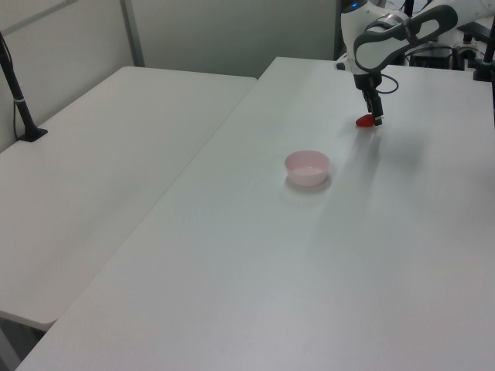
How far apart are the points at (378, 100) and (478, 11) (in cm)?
36.7
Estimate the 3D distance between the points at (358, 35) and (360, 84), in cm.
15.1
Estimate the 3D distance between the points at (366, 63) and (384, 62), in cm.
4.0
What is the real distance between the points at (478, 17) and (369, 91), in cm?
36.8
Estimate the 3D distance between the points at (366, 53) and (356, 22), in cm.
12.2
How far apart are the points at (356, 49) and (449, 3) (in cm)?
22.9
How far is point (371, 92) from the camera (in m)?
1.326
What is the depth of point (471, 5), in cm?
98.0
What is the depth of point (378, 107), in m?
1.322
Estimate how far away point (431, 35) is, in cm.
103.8
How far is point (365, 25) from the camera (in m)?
1.204
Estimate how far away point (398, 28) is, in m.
1.066
